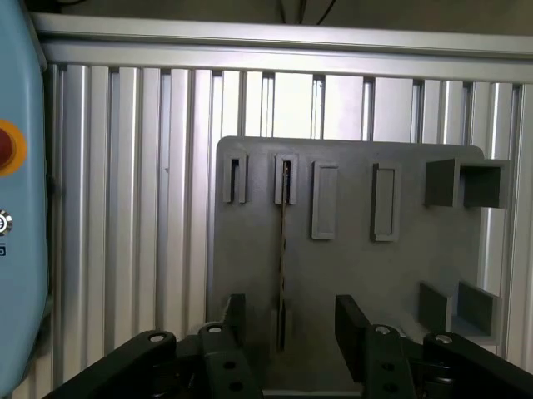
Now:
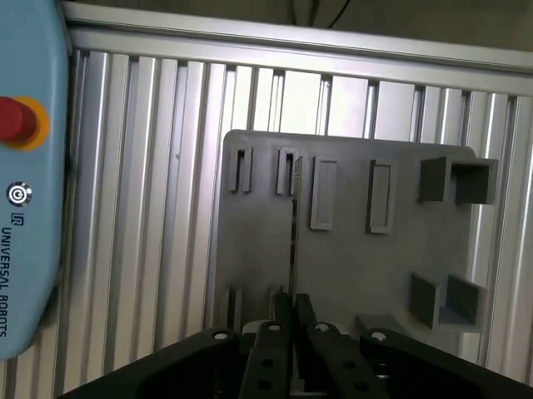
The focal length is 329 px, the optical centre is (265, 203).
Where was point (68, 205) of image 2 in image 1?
[55, 228]
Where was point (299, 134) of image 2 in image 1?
[296, 138]
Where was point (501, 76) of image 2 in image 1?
[505, 65]
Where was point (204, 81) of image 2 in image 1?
[190, 89]
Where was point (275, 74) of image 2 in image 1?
[264, 77]
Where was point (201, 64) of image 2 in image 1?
[186, 71]
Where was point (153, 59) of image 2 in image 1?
[134, 69]
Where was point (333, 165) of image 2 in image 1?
[334, 171]
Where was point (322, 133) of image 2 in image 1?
[318, 136]
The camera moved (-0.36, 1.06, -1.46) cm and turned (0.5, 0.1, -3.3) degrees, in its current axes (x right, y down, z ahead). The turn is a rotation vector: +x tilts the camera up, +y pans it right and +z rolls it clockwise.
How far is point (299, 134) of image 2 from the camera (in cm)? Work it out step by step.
Same point in image 1: (296, 138)
Lens distortion: small
Without the rotation = (296, 138) rotated by (-0.5, -0.1, 3.3) degrees = (299, 143)
Shift in y = 143 − 134 = 9 px, too small to triangulate
Depth by eye ≈ 26.5 cm
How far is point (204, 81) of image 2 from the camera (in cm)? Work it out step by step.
Same point in image 1: (190, 89)
Lens distortion: small
Without the rotation = (190, 89) rotated by (-0.5, -0.1, 3.3) degrees = (196, 88)
Shift in x = 196 − 204 = -8 px, too small to triangulate
Depth by eye ≈ 27.1 cm
